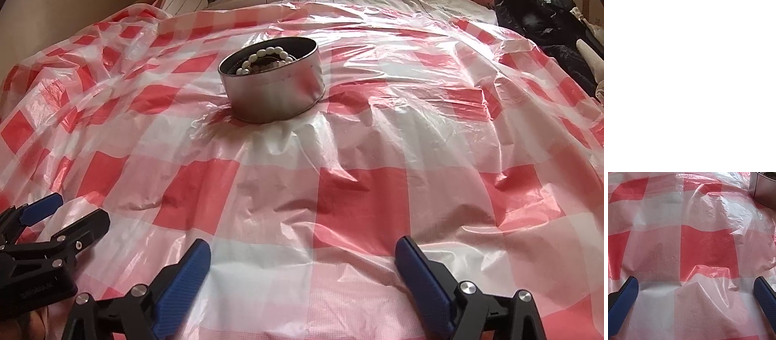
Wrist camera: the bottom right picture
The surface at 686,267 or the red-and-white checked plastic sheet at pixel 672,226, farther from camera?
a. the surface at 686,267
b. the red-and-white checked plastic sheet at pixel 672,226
b
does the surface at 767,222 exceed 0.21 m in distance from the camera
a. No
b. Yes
a
